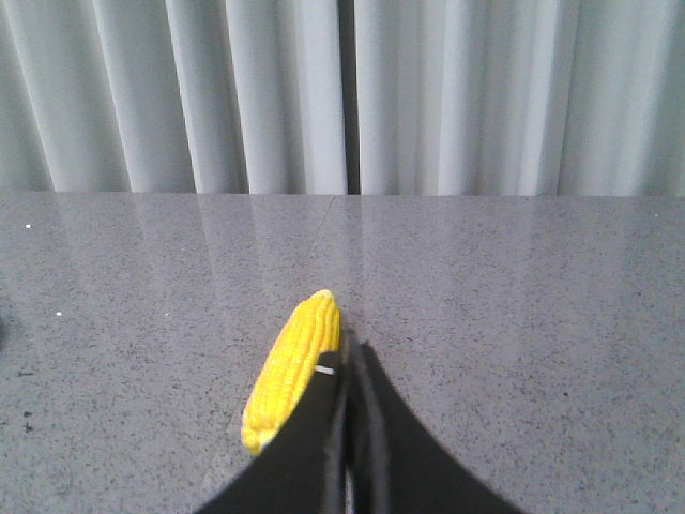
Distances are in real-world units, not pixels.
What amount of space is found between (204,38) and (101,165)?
28.3 centimetres

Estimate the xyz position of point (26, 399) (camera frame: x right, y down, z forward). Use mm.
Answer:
(-236, 117, 401)

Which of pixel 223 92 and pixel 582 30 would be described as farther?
pixel 223 92

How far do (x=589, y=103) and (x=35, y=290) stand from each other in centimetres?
71.4

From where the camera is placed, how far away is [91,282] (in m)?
0.573

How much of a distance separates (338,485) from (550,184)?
770 millimetres

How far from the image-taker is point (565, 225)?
650 millimetres

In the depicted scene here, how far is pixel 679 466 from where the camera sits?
1.052 feet

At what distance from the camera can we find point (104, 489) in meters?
0.326

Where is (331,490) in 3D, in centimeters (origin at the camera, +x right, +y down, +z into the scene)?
(-0.1, 3.0, 6.6)

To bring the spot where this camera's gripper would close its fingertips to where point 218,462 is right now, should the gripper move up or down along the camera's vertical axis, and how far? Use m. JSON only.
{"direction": "down", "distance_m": 0.108}

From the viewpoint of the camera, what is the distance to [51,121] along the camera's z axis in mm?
817

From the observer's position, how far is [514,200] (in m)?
0.734

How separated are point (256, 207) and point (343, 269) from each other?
0.238m

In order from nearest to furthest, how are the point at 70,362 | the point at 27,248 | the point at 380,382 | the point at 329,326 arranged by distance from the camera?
1. the point at 380,382
2. the point at 329,326
3. the point at 70,362
4. the point at 27,248

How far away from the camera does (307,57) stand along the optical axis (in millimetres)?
724

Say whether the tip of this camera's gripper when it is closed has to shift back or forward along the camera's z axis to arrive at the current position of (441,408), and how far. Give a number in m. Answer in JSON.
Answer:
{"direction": "forward", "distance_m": 0.259}

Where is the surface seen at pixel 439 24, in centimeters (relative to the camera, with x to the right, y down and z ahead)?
(12.9, -28.3, 68.1)

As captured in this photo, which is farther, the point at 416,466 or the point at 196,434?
the point at 196,434

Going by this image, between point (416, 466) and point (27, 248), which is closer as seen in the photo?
point (416, 466)

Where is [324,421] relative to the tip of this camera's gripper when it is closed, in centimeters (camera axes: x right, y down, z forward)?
(-0.5, -0.4, -3.3)

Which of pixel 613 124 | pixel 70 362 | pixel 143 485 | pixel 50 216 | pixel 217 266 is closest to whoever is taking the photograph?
pixel 143 485

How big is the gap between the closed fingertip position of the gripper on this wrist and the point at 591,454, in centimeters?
28.3

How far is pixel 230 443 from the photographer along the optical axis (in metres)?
0.355

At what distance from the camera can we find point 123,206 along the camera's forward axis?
31.12 inches

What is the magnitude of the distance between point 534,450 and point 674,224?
438 mm

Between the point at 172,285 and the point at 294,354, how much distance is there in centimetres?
24.4
